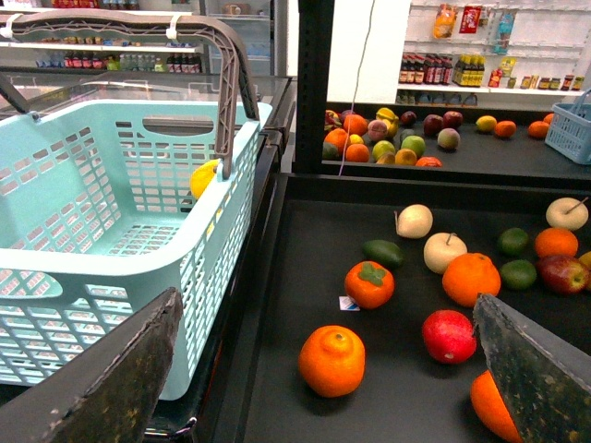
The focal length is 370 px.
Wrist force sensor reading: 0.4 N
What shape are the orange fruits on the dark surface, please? Roughly round
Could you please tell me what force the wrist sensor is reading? 0.4 N
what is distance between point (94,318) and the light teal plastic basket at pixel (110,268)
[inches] 3.3 inches
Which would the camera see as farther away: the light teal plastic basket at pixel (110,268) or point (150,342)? the light teal plastic basket at pixel (110,268)
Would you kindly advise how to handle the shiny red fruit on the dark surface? Grip it gently to avoid bruising
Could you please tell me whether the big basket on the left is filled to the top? No, it is mostly empty.
